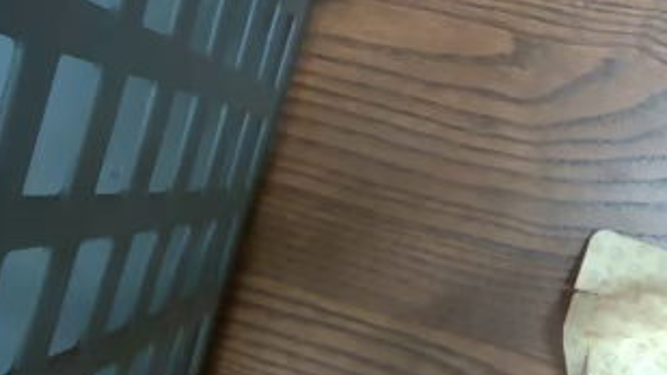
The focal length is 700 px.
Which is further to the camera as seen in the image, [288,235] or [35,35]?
[288,235]

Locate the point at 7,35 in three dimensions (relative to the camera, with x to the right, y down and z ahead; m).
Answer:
(-0.052, -0.024, 0.122)

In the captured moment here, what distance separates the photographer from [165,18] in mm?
172

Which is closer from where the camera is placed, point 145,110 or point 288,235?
point 145,110

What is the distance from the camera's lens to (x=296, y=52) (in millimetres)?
289

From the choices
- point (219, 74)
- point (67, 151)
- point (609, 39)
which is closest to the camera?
point (67, 151)

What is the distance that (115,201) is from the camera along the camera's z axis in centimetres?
17.6

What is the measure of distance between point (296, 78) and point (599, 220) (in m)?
0.135

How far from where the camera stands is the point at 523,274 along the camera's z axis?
26.8cm

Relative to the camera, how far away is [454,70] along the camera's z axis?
278 millimetres

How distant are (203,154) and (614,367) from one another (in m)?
0.155

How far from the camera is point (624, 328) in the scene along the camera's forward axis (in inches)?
9.23

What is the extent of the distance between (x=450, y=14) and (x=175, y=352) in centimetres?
16.5

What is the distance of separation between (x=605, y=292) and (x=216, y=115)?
0.150 metres

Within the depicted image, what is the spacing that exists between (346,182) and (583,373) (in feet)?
0.390

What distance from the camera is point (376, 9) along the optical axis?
287 millimetres

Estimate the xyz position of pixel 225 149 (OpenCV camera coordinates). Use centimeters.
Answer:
(-3.5, -1.3, 24.4)

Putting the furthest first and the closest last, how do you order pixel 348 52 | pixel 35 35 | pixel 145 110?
pixel 348 52, pixel 145 110, pixel 35 35

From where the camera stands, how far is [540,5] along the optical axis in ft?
0.883

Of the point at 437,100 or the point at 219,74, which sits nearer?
the point at 219,74

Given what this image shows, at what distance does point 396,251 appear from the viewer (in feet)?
0.927

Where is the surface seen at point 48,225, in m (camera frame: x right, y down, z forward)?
(-0.057, 0.008, 0.151)

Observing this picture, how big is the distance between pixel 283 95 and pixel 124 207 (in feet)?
0.399
